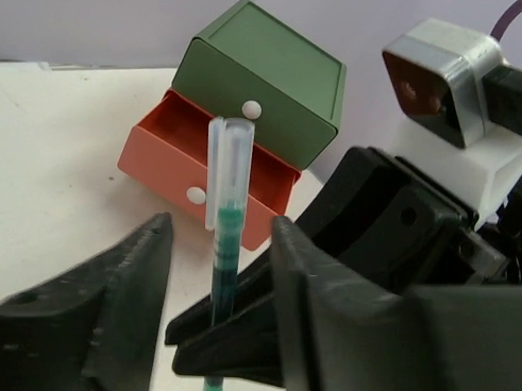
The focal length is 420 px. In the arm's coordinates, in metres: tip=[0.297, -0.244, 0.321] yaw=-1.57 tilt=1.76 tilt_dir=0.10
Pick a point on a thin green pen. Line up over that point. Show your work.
Thin green pen: pixel (230, 136)
Going straight down, the gripper lands at: (220, 224)
Error right in the image: about -0.013 m, after correcting for the viewing angle (in raw pixels, the point is right of the landing spot)
Error up in the image: about 0.006 m
Image right, in the arm's axes = (cos(yaw), sin(yaw)) = (cos(-1.57), sin(-1.57)) = (0.001, -1.000)
Image up, in the arm's axes = (-sin(yaw), cos(yaw)) = (1.000, 0.001)
Move = error right * image right + error up * image up = -0.013 * (0.001, -1.000) + 0.006 * (1.000, 0.001) = (0.006, 0.013) m
New position = tip + move = (0.297, -0.244) + (0.006, 0.013) = (0.303, -0.231) m
Length of the move = sqrt(0.006^2 + 0.013^2) = 0.014 m
Already lined up (within 0.02 m)? 0.014 < 0.02, so yes
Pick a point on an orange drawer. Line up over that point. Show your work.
Orange drawer: pixel (164, 156)
Going straight down, the gripper lands at: (220, 224)
Error right in the image: about 0.008 m, after correcting for the viewing angle (in raw pixels, the point is left of the landing spot)
Error up in the image: about 0.242 m
Image right, in the arm's axes = (cos(yaw), sin(yaw)) = (cos(-1.57), sin(-1.57)) = (0.001, -1.000)
Image up, in the arm's axes = (-sin(yaw), cos(yaw)) = (1.000, 0.001)
Move = error right * image right + error up * image up = 0.008 * (0.001, -1.000) + 0.242 * (1.000, 0.001) = (0.242, -0.008) m
New position = tip + move = (0.297, -0.244) + (0.242, -0.008) = (0.539, -0.252) m
Length of the move = sqrt(0.242^2 + (-0.008)^2) = 0.242 m
Already lined up (within 0.02 m)? 0.242 >= 0.02, so no
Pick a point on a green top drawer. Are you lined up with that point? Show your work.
Green top drawer: pixel (247, 56)
Going straight down, the gripper lands at: (220, 224)
Error right in the image: about 0.051 m
Error up in the image: about 0.341 m
Image right, in the arm's axes = (cos(yaw), sin(yaw)) = (cos(-1.57), sin(-1.57)) = (0.001, -1.000)
Image up, in the arm's axes = (-sin(yaw), cos(yaw)) = (1.000, 0.001)
Move = error right * image right + error up * image up = 0.051 * (0.001, -1.000) + 0.341 * (1.000, 0.001) = (0.341, -0.051) m
New position = tip + move = (0.297, -0.244) + (0.341, -0.051) = (0.638, -0.295) m
Length of the move = sqrt(0.341^2 + (-0.051)^2) = 0.345 m
Lined up (within 0.02 m)? 0.345 >= 0.02, so no
